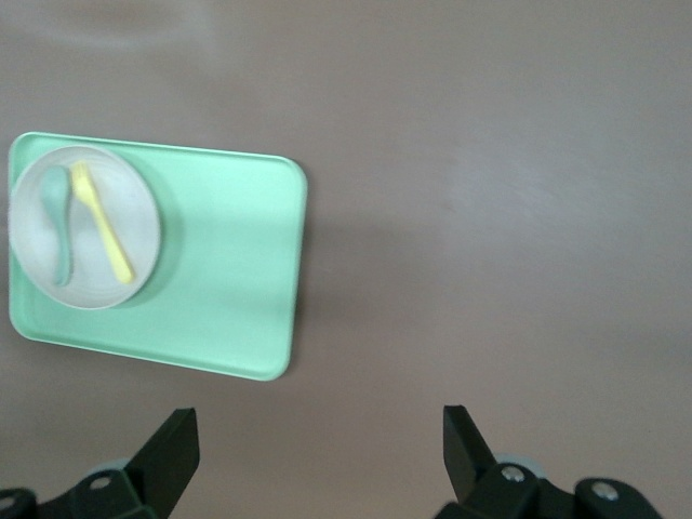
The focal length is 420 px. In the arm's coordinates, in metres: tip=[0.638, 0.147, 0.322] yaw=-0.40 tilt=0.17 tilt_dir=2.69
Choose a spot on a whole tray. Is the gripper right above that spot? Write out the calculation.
Whole tray: at (216, 281)
Where the gripper would land: (383, 283)
Gap right in the picture ≈ -0.201 m
Gap up in the picture ≈ 0.000 m
Picture right, in the arm's axes = (cos(yaw), sin(yaw)) = (cos(-0.40), sin(-0.40)) = (0.921, -0.389)
Picture up, in the arm's axes = (-sin(yaw), cos(yaw)) = (0.389, 0.921)
Move = gap right × picture right + gap up × picture up = -0.201 × (0.921, -0.389) + 0.000 × (0.389, 0.921) = (-0.185, 0.078) m
Target = tip + move = (0.638, 0.147) + (-0.185, 0.078) = (0.453, 0.225) m
Length of the move = √((-0.185)² + 0.078²) = 0.201 m
Lined up (within 0.02 m)? 0.201 ≥ 0.02, so no
